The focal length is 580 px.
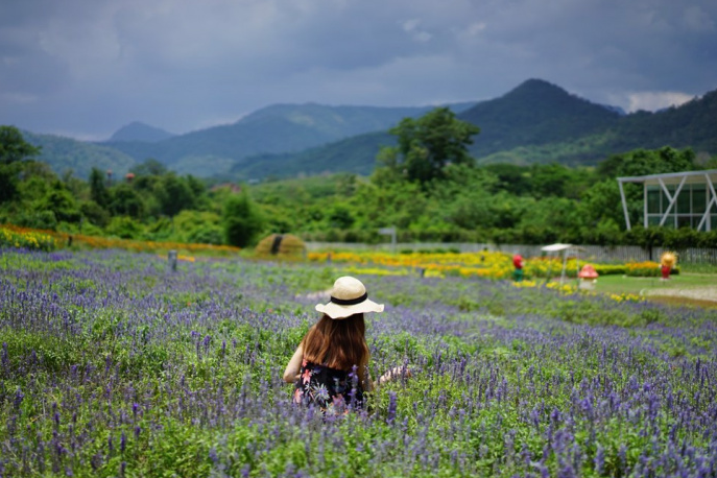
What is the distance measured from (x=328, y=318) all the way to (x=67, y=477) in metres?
1.76

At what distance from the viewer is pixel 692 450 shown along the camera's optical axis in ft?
9.33

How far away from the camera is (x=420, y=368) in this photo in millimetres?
4672

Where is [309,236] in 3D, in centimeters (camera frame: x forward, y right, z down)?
(4793, -407, -22)

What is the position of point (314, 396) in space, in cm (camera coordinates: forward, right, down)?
(366, -28, 99)

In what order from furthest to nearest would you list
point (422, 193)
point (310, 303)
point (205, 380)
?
point (422, 193)
point (310, 303)
point (205, 380)

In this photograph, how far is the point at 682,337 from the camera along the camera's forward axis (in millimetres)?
8487

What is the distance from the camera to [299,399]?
368 cm

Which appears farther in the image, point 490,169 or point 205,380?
point 490,169

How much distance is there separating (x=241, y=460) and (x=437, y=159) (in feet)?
228

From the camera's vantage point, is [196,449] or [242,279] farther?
[242,279]

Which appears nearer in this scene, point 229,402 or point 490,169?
point 229,402

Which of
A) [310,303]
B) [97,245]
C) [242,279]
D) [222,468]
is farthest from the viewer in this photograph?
[97,245]

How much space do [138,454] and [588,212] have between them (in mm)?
41192

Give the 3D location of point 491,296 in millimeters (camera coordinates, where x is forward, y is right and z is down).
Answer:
(13298, 3039, 1328)

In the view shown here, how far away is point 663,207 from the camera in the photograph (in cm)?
2406

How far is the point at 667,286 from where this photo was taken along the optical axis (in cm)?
1503

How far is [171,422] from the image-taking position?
3.14 metres

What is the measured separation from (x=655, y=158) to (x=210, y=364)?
33.0m

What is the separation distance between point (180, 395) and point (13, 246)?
998 cm

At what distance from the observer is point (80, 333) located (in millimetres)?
4767

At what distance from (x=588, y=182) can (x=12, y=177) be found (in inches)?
2167

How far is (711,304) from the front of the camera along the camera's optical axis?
41.7 feet
